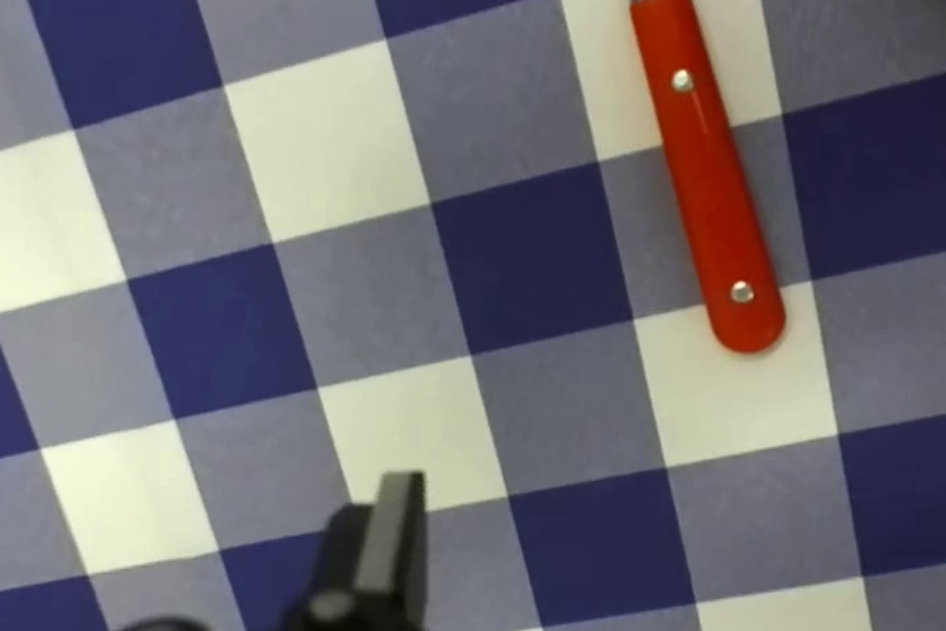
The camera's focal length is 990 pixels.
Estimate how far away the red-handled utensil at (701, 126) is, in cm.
23.0
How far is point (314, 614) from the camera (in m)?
0.113
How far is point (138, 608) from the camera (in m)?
0.300
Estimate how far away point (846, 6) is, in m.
0.225
